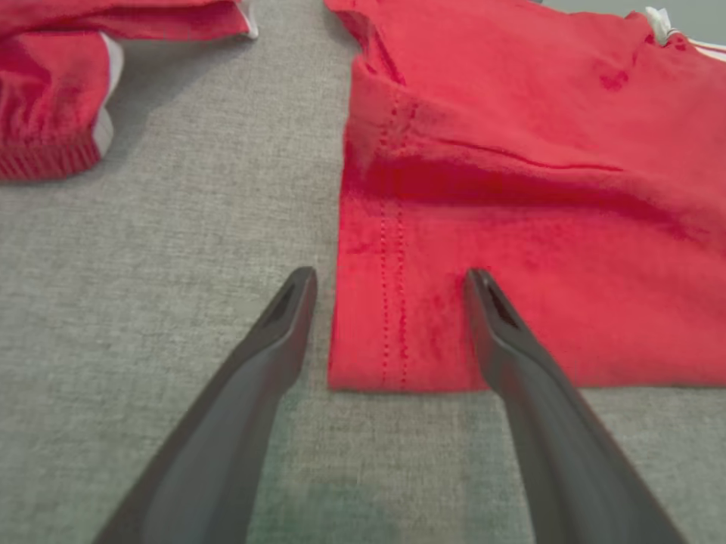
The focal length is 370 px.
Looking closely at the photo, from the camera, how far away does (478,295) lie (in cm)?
9.1

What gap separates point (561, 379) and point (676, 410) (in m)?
0.076

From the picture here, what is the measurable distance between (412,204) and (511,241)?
35 millimetres

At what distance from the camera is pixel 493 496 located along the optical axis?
0.307ft

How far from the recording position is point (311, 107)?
0.485 ft

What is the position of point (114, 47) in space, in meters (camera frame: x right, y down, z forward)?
(-0.076, -0.069, 0.111)

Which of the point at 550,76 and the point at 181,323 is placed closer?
the point at 181,323

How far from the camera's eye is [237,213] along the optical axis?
0.394ft

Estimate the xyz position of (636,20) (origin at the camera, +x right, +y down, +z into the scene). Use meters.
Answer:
(0.178, -0.164, 0.218)

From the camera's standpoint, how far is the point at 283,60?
0.528 ft

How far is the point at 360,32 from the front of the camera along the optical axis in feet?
0.561

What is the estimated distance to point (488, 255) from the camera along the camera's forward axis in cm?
11.7

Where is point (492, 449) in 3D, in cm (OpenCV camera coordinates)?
(3.5, 4.8, 9.8)

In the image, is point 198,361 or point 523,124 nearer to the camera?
point 198,361

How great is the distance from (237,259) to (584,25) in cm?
24.7

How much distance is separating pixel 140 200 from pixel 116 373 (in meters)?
0.054

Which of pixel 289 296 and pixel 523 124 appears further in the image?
pixel 523 124

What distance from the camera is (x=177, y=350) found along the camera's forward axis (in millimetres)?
99

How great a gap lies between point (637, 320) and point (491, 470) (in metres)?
0.067

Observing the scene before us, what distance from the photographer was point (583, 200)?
0.117m

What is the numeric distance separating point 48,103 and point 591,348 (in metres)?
0.169
